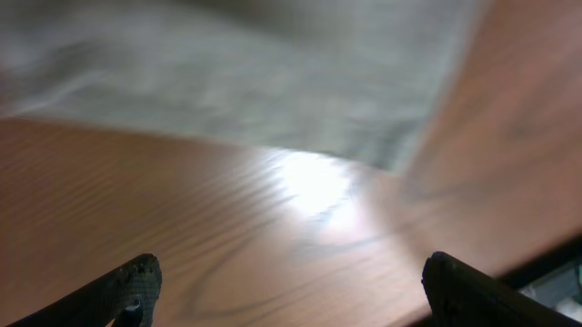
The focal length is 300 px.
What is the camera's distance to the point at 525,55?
0.205 meters

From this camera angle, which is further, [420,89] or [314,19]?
[420,89]

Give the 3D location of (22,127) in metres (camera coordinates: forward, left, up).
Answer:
(0.163, 0.151, 0.020)

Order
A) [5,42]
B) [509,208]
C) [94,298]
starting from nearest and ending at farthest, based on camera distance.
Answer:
[94,298] → [5,42] → [509,208]

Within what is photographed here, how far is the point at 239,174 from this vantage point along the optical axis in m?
0.199

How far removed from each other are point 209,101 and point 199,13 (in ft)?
0.156

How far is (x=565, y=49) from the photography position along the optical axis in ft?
0.685

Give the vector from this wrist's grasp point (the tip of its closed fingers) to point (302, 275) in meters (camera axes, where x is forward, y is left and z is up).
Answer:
(0.152, -0.008, -0.060)

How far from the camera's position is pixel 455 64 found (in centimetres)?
19.6

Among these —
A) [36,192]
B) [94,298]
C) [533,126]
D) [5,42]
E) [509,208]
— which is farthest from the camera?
[509,208]

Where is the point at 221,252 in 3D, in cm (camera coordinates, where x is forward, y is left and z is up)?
(22.2, 5.5, -6.6)

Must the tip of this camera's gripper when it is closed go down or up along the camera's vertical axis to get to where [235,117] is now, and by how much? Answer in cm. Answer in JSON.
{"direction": "up", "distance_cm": 6.3}

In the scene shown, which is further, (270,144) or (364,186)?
(364,186)

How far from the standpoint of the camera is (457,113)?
0.697ft

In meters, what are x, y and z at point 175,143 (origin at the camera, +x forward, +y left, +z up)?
(0.183, 0.074, 0.013)

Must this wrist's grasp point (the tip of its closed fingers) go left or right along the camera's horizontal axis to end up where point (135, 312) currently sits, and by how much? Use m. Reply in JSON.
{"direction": "left", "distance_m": 0.043}

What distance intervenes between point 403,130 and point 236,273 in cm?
16.7

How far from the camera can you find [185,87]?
0.562ft

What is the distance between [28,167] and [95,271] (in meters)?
0.084

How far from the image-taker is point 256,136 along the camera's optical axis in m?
0.191

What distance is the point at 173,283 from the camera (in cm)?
22.5

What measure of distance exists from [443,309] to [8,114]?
0.732 feet

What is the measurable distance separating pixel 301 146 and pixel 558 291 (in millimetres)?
313

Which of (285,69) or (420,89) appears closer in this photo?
(285,69)

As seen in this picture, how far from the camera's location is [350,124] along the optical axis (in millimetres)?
199

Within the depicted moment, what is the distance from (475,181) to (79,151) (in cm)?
28.6

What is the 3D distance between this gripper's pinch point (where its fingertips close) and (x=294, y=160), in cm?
11.3
